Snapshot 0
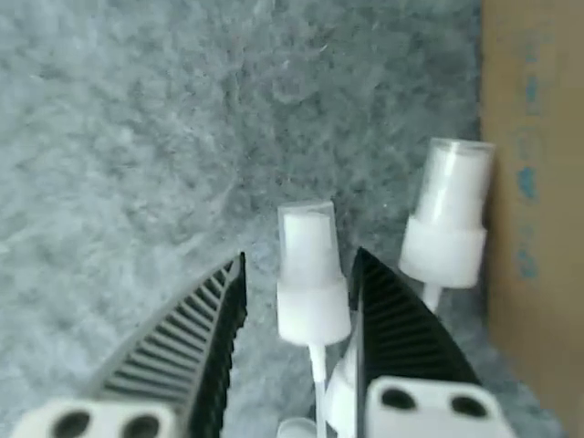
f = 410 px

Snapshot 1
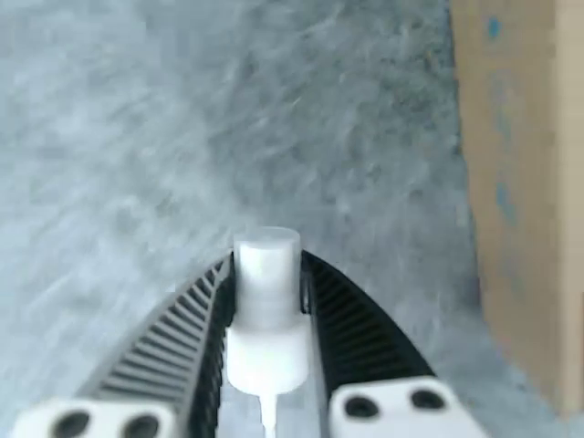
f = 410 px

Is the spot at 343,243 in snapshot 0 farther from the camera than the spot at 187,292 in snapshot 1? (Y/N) Y
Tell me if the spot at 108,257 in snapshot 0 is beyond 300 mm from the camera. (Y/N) N
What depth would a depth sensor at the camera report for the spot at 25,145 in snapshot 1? 143 mm
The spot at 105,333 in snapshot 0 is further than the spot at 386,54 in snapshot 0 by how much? 29 mm
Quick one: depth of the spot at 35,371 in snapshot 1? 178 mm
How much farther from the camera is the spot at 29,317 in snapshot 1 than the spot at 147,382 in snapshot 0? 84 mm
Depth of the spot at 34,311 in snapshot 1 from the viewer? 167 mm
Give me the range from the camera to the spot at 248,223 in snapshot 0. 164 mm
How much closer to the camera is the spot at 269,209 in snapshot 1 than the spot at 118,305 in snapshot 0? 23 mm
